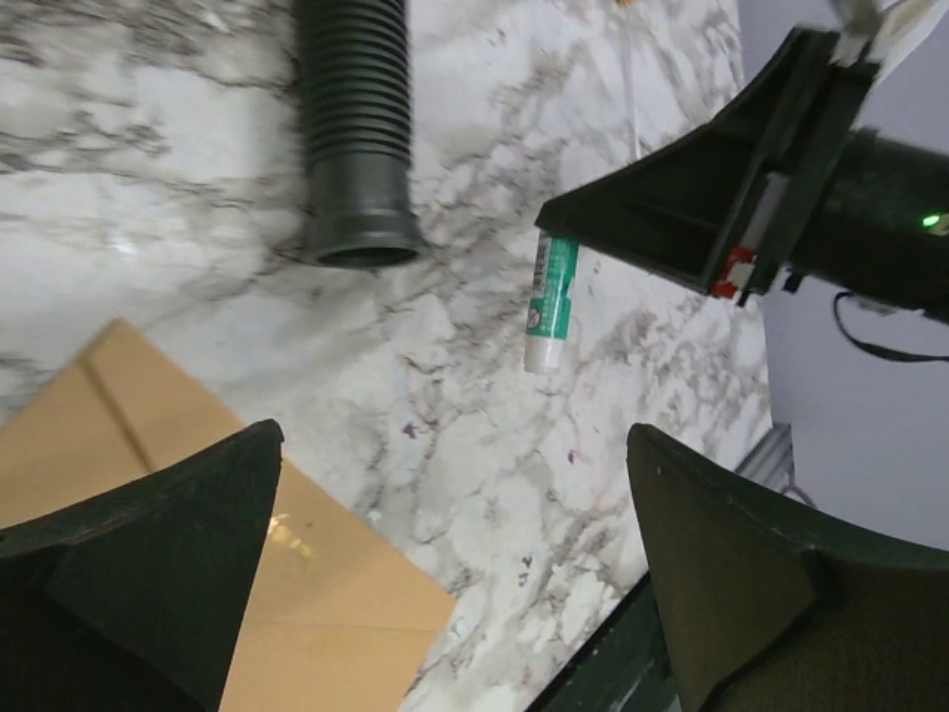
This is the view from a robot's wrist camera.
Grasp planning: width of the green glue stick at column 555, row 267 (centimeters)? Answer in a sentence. The green glue stick at column 555, row 267 is roughly 1.8 cm across.
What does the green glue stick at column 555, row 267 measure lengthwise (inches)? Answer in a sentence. Tip to tip, the green glue stick at column 555, row 267 measures about 2.4 in.
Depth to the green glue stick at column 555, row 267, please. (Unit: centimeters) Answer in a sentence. Measured from the camera, the green glue stick at column 555, row 267 is 26.1 cm away.
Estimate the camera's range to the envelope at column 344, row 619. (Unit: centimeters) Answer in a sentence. In camera coordinates, the envelope at column 344, row 619 has a depth of 26.8 cm.
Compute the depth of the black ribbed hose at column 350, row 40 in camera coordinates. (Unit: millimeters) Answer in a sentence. The black ribbed hose at column 350, row 40 has a depth from the camera of 224 mm.
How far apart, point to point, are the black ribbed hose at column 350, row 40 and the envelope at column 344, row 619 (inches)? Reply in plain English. Straight-line distance, the black ribbed hose at column 350, row 40 to the envelope at column 344, row 619: 9.8 in.
